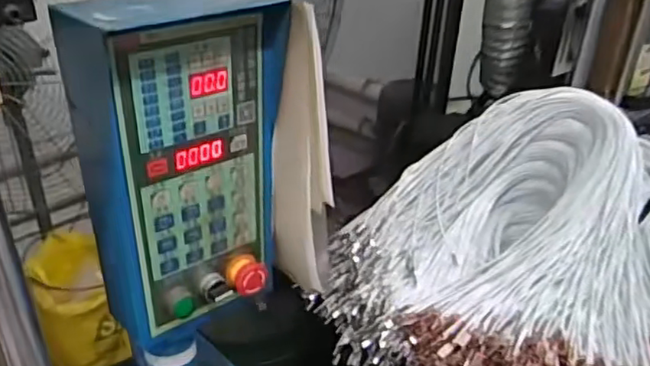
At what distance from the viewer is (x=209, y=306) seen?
2.011ft

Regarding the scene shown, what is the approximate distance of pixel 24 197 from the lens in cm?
149.3

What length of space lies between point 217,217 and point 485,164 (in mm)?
561

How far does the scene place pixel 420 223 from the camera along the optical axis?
40.18 inches

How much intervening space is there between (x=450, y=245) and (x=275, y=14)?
0.579 metres

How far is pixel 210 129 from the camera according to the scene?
0.555m

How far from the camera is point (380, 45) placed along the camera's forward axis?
2.554 m

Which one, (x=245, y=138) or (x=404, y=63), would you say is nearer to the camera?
(x=245, y=138)

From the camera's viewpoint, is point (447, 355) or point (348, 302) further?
point (348, 302)

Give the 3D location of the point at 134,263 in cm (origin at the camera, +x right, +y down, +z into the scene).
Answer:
(-18.0, 7.5, 55.4)

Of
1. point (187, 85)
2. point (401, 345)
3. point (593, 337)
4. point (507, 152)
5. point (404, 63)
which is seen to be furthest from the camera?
point (404, 63)

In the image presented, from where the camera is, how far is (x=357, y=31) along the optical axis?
8.613ft

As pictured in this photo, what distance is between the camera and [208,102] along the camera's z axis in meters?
0.546

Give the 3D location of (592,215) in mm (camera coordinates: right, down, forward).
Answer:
(367, 50, 889)

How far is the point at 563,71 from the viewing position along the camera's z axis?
129.5 centimetres

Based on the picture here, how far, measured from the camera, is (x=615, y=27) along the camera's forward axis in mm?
1299

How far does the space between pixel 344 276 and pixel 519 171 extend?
1.125 ft

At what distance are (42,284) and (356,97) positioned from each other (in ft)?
5.302

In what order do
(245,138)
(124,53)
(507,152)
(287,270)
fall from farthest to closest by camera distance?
(507,152)
(287,270)
(245,138)
(124,53)

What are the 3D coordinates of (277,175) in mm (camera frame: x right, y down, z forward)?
(-51, -6, 624)

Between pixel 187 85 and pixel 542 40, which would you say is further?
pixel 542 40

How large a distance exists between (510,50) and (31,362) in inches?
50.18

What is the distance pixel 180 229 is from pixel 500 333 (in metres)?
0.464
